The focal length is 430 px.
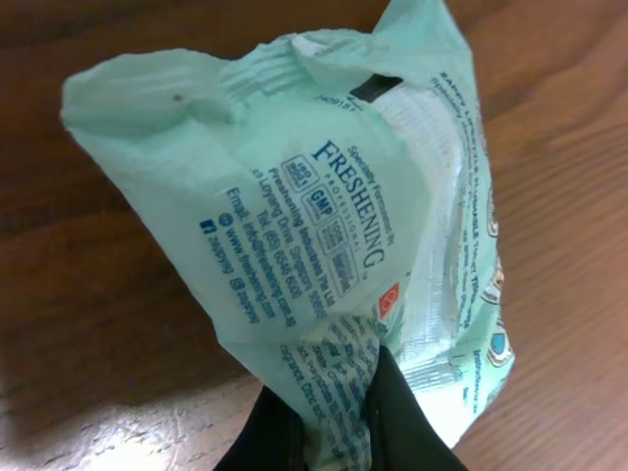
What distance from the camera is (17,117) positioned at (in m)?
0.07

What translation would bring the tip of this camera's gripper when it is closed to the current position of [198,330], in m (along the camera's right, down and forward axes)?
(-0.028, -0.013, 0.002)

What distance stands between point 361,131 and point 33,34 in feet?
0.20

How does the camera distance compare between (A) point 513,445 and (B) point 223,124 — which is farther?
(A) point 513,445

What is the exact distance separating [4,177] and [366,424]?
0.08m

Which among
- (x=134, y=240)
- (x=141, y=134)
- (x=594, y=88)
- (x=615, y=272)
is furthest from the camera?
(x=615, y=272)

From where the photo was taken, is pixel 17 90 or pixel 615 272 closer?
pixel 17 90

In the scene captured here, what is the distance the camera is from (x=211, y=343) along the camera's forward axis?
99mm

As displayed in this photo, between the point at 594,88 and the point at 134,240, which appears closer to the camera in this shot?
the point at 134,240

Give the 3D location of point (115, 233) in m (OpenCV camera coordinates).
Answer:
(-0.040, 0.000, 0.086)

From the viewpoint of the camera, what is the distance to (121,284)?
3.46 inches

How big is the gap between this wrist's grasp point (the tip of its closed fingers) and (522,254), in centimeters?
8.4

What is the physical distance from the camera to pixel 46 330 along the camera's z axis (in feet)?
0.28

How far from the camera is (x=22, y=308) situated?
0.267 feet

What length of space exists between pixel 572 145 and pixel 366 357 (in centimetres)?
11.0

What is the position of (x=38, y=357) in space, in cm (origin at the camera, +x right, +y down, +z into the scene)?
(-5.4, 2.4, 8.4)

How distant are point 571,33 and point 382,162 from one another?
9.8cm

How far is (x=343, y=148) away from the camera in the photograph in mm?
72

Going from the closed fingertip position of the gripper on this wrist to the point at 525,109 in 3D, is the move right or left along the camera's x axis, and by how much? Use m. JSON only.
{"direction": "right", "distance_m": 0.062}

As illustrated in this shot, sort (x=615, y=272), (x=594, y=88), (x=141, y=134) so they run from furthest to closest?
(x=615, y=272), (x=594, y=88), (x=141, y=134)

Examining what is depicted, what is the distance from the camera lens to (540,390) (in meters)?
0.16

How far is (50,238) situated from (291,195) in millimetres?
49

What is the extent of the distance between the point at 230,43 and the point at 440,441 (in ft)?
0.27

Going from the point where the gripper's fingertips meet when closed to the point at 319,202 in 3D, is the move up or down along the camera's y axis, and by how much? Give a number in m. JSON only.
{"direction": "up", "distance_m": 0.040}

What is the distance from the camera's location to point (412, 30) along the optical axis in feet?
0.29

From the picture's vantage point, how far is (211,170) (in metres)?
0.07

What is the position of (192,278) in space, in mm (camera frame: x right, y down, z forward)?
(-19, 7, 67)
